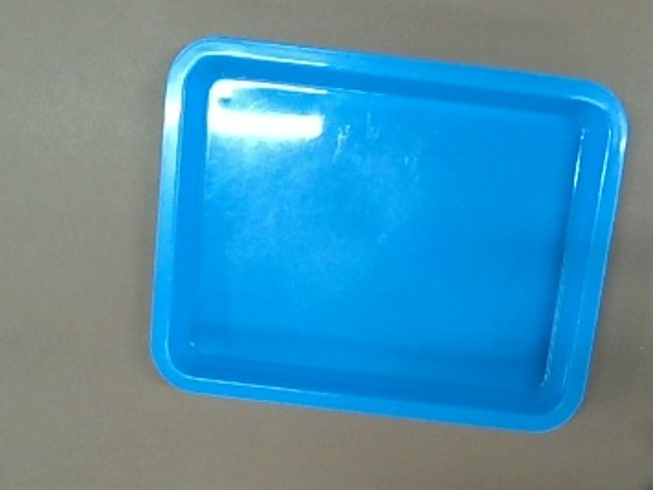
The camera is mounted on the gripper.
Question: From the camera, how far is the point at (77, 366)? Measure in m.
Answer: The camera is 0.582 m from the point at (77, 366).

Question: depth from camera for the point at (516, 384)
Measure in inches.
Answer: Its depth is about 21.8 in.

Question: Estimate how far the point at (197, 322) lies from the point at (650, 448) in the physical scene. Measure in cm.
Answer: Around 38.1 cm.

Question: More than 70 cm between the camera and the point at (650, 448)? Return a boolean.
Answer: False

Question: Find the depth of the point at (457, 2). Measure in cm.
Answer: About 52.9 cm.

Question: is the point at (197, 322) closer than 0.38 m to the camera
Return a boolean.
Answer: False

